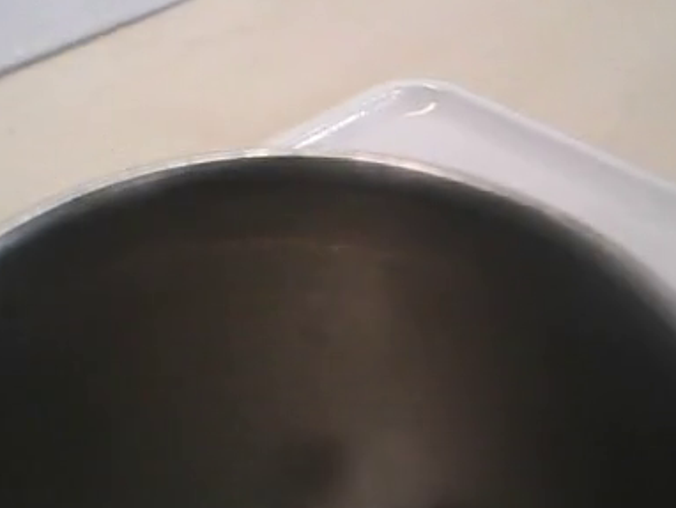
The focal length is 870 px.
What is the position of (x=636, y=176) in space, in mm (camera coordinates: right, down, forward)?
(123, -32, 369)

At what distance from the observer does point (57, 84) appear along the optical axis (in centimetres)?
41.5

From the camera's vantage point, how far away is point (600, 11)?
51.6 centimetres

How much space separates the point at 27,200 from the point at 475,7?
0.288m

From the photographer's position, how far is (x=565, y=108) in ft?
1.400

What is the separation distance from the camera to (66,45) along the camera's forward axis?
1.454 feet

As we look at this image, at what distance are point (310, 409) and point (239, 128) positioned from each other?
0.959ft

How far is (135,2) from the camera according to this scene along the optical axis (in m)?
0.469

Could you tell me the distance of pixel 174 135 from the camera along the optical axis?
1.268 ft

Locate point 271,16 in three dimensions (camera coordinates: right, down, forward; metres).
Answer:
(-0.037, -0.131, 0.486)

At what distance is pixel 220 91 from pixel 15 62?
102mm

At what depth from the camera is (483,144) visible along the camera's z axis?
39.3 centimetres

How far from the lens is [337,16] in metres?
0.491

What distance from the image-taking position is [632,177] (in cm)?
36.9

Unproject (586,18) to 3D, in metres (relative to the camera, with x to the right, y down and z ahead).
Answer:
(0.141, -0.133, 0.507)

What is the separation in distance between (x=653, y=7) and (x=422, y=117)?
20.2 cm

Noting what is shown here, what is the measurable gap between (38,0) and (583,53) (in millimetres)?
279
